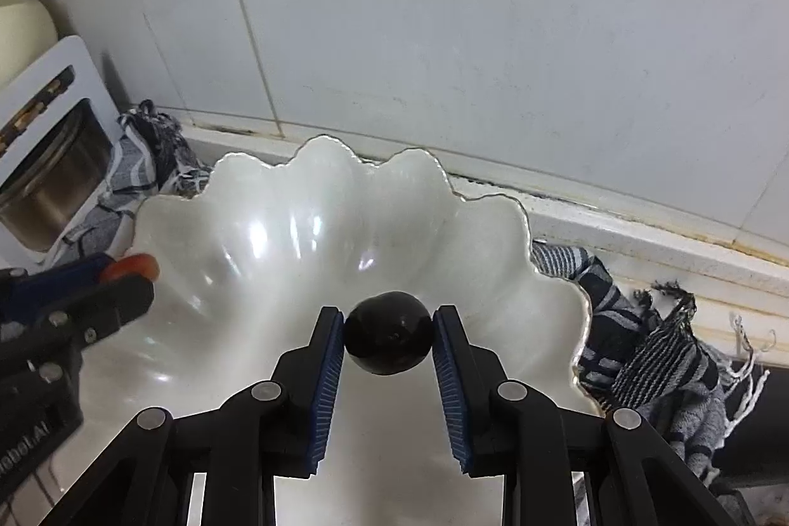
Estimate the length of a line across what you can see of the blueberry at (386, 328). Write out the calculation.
True span ≈ 2.5 cm
Endpoints: (376, 296), (400, 371)
Span in the image = √((400 - 376)² + (371 - 296)²) = 79 px
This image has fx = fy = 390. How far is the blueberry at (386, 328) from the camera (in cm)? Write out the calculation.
Depth = focal length × true span / span in the image = 390 × 2.5 / 79 = 12.3 cm
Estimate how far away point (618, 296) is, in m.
0.210
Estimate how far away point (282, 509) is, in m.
0.156
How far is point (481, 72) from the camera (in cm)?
19.0
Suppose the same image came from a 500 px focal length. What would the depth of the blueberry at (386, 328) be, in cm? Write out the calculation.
Depth = focal length × true span / span in the image = 500 × 2.5 / 79 = 15.8 cm
